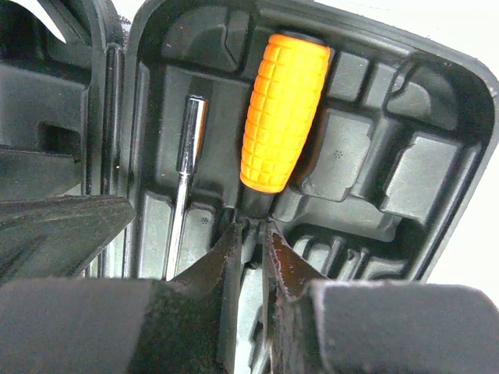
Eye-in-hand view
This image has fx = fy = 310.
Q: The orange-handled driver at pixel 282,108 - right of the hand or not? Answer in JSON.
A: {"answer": true}
